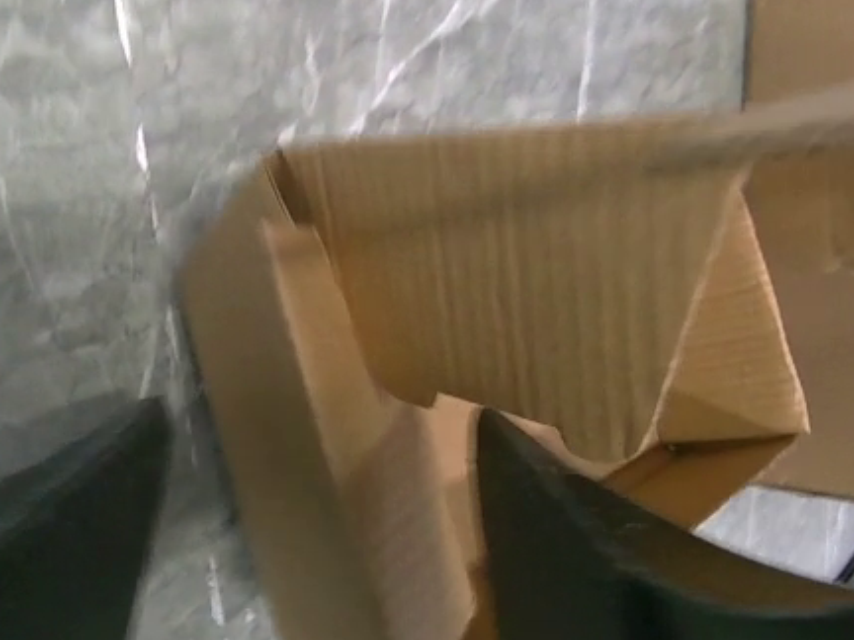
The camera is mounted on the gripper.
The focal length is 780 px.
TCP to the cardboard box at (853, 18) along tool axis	26.7 centimetres
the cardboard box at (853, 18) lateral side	right
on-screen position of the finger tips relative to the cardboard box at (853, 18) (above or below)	below
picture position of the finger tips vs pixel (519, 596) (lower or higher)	higher
